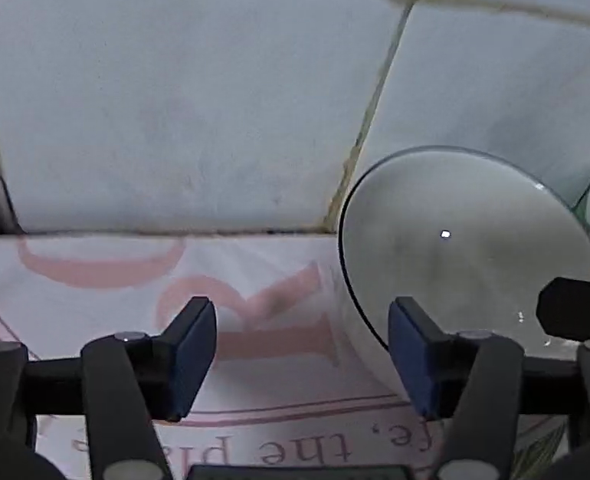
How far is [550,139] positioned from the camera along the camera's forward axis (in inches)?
9.99

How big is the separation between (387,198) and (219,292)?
0.081 metres

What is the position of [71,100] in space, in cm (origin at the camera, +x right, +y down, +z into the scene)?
(-8.1, -4.9, 19.2)

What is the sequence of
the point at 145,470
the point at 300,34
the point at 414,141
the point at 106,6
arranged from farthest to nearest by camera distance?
the point at 414,141 > the point at 300,34 > the point at 106,6 > the point at 145,470

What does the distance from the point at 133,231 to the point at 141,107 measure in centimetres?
7.1

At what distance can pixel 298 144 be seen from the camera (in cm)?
23.1

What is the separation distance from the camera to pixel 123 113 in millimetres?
201

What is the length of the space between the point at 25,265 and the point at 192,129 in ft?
0.308

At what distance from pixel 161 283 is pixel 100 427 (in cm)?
16.7

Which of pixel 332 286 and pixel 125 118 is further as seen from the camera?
pixel 332 286

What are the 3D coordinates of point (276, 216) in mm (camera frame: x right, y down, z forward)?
(-8, -11, 266)

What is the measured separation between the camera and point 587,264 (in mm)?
227

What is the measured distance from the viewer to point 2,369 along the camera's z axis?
0.279 feet

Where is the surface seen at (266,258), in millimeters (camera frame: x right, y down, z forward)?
(-13, 8, 257)

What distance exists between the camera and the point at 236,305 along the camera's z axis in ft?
0.790

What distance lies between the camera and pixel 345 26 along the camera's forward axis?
18.5cm

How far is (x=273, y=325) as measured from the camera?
240mm

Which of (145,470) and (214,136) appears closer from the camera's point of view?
(145,470)

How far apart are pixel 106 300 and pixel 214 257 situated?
0.172 ft

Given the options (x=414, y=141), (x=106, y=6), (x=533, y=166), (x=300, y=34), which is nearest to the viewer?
(x=106, y=6)

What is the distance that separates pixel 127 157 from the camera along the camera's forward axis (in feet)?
0.723

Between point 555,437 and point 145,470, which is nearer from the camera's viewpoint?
point 145,470

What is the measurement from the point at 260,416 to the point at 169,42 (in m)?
0.142
